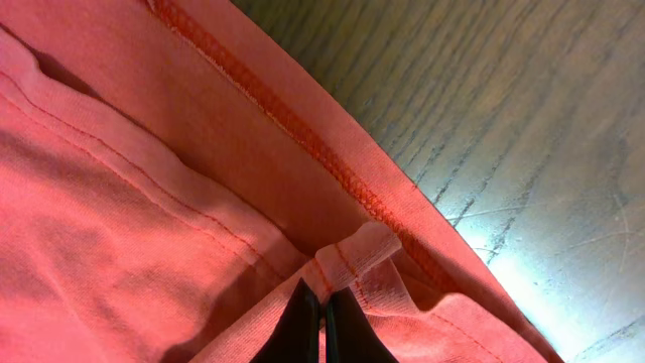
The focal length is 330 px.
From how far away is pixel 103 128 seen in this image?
0.341 ft

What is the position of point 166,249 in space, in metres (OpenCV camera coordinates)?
(-0.053, 0.024, 0.113)

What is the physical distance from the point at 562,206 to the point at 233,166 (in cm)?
11.1

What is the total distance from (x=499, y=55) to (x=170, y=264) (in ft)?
0.41

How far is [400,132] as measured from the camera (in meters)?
0.10

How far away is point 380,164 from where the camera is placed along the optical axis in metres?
0.10

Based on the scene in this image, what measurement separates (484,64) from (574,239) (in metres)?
0.07

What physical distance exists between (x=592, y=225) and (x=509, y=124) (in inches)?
1.87

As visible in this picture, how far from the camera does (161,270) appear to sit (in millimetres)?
115

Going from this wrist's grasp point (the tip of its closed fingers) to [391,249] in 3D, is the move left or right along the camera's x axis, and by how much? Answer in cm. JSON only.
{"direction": "right", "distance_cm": 2.2}

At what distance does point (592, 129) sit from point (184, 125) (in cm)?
12.8

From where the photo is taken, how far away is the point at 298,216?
0.355ft

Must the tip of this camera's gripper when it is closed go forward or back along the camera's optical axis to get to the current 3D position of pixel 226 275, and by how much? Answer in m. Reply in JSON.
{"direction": "forward", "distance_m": 0.020}

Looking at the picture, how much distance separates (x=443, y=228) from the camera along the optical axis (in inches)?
4.24

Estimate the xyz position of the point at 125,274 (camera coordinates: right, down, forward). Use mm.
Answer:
(-70, 34, 116)

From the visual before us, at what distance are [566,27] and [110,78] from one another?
5.41 inches

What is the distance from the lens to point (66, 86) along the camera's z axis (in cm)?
10.1

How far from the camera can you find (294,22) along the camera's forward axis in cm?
9.7

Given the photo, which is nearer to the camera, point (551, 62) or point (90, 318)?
point (551, 62)

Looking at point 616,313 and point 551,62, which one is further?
point 616,313

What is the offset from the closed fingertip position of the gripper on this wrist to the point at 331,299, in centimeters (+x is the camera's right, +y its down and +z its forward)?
(0.3, -0.7, -1.8)

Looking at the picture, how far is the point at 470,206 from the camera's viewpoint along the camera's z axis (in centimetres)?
11.1

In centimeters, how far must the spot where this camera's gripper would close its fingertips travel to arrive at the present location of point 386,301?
2.5

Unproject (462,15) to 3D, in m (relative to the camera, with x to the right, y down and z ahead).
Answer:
(0.041, -0.048, 0.094)
